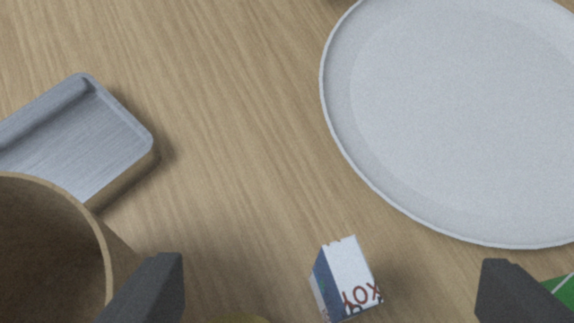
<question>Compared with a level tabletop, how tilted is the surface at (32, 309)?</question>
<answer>about 0 degrees</answer>
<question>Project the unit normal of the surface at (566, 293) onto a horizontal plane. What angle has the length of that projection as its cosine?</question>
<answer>about 89 degrees</answer>
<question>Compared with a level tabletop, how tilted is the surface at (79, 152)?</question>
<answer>about 0 degrees</answer>
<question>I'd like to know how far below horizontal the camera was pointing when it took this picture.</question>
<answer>about 64 degrees</answer>
